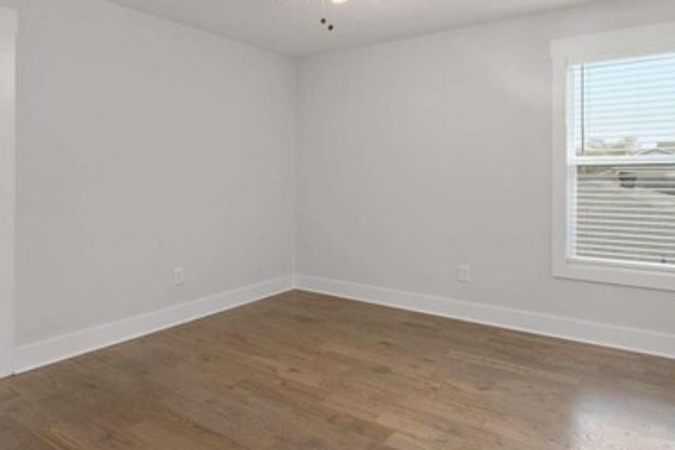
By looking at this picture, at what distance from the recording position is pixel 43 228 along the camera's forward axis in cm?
333

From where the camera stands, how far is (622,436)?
2.58 m

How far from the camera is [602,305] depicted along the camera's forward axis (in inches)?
151

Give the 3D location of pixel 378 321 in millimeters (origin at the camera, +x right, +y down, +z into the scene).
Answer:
(347, 805, 4421)

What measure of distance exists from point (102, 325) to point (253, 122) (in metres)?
2.27

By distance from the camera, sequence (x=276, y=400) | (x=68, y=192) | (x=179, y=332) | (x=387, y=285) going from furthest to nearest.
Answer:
1. (x=387, y=285)
2. (x=179, y=332)
3. (x=68, y=192)
4. (x=276, y=400)

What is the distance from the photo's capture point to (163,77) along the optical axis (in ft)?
13.1

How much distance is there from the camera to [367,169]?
4.93m

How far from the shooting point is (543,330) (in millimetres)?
4079

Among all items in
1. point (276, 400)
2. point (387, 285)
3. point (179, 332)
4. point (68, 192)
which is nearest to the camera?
point (276, 400)

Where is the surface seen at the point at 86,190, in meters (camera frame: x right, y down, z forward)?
(-1.80, -0.25, 3.56)

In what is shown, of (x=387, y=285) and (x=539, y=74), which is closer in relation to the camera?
(x=539, y=74)

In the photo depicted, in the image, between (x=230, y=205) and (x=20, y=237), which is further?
(x=230, y=205)

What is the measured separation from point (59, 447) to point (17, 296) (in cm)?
124

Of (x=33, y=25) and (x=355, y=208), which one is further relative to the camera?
(x=355, y=208)

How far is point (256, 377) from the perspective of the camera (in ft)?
10.6

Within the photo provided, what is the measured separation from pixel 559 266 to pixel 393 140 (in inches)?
70.9

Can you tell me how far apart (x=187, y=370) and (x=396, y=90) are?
118 inches

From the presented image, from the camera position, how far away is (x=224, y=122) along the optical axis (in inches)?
180

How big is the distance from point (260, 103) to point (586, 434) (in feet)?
12.5

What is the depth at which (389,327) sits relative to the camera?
14.0 feet

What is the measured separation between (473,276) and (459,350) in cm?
85

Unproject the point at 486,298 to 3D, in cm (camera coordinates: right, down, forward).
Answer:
(125, 60, 435)
